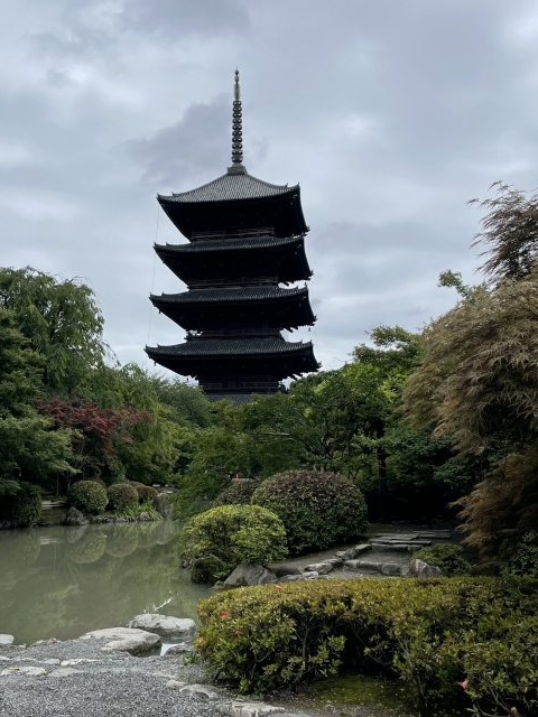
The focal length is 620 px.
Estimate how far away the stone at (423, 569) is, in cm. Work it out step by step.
Edges: (409, 566), (441, 574)
Physical size ≈ 37.6 cm
Apparent size = sqrt((441 - 409)^2 + (574 - 566)^2) = 33 px
Depth = focal length * physical size / apparent size = 620 * 37.6 / 33 = 706.4 cm
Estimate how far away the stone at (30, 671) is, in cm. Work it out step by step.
Edges: (18, 670), (46, 671)
Physical size ≈ 19.0 cm
Apparent size = sqrt((46 - 18)^2 + (671 - 670)^2) = 28 px
Depth = focal length * physical size / apparent size = 620 * 19.0 / 28 = 420.7 cm
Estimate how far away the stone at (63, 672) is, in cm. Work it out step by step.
Edges: (48, 673), (83, 671)
Physical size ≈ 23.8 cm
Apparent size = sqrt((83 - 48)^2 + (673 - 671)^2) = 35 px
Depth = focal length * physical size / apparent size = 620 * 23.8 / 35 = 421.6 cm
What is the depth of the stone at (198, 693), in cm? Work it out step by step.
Edges: (183, 686), (220, 699)
Physical size ≈ 22.6 cm
Apparent size = sqrt((220 - 183)^2 + (699 - 686)^2) = 39 px
Depth = focal length * physical size / apparent size = 620 * 22.6 / 39 = 359.3 cm
